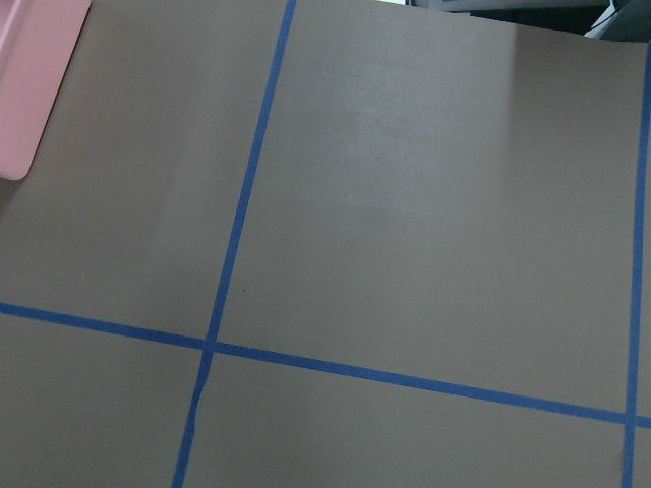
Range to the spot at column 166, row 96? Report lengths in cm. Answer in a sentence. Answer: Along the camera's viewing axis, the spot at column 166, row 96 is 49.2 cm out.
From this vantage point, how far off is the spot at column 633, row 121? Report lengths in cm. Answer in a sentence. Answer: The camera is separated from the spot at column 633, row 121 by 50.2 cm.
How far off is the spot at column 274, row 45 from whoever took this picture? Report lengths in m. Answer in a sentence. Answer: Relative to the camera, the spot at column 274, row 45 sits at a depth of 0.508 m.
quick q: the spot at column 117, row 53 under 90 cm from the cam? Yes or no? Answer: yes
